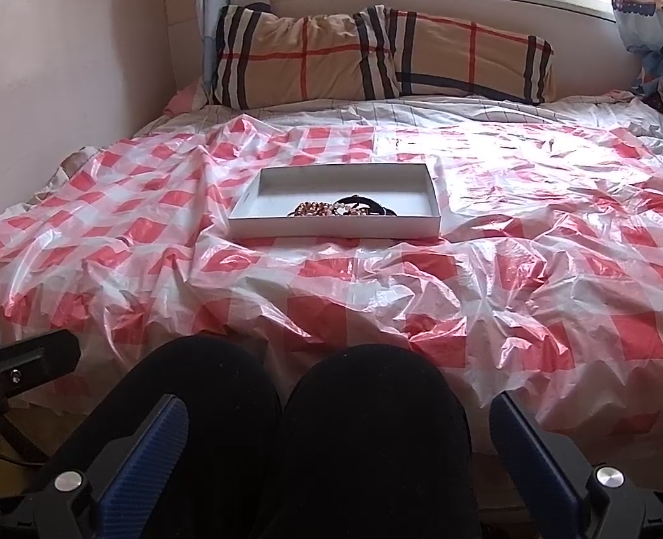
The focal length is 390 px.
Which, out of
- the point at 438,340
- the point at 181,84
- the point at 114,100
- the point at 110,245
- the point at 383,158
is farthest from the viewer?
the point at 181,84

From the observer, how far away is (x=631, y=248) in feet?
1.35

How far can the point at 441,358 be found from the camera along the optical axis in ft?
1.04

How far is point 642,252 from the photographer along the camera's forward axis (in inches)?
15.82

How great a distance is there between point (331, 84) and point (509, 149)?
65.6 centimetres

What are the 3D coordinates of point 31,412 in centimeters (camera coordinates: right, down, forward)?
(-46.6, 21.1, 44.2)

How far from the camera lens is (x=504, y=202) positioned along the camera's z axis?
21.18 inches

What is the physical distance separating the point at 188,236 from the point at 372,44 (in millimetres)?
983

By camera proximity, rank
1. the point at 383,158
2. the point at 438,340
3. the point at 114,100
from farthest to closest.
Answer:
1. the point at 114,100
2. the point at 383,158
3. the point at 438,340

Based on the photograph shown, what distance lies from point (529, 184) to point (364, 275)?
1.271ft

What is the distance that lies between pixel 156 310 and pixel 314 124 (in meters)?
0.84

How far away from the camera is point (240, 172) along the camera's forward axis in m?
0.82

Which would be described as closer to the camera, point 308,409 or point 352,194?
point 308,409

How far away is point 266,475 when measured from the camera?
238 mm

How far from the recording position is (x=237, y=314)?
35.8 cm

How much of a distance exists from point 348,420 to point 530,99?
135.0 cm

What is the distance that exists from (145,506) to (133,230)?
58.5 cm

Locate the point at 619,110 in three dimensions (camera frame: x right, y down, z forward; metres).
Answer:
(0.979, -0.566, 0.992)

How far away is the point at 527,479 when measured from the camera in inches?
3.30

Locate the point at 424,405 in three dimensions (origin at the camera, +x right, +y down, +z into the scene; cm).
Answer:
(6.0, 8.7, 23.5)

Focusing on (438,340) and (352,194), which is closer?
(438,340)

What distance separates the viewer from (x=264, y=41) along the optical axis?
116.4 centimetres
